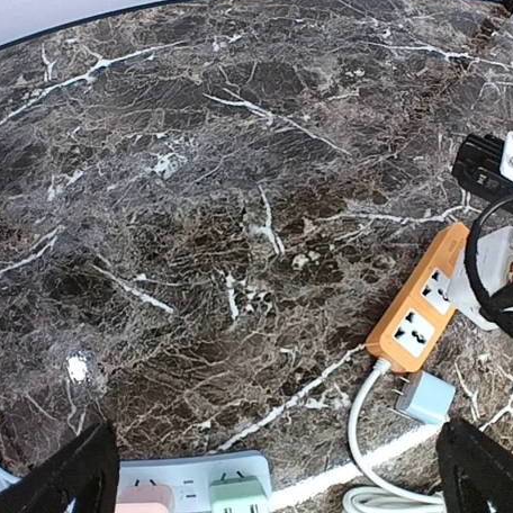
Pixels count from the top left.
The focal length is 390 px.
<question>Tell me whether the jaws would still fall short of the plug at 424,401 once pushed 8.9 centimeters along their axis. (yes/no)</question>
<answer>Yes</answer>
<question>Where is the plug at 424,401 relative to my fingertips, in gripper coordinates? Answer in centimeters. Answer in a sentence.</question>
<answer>It's 13.1 centimeters to the right, 16.6 centimeters down and 16.4 centimeters forward.</answer>
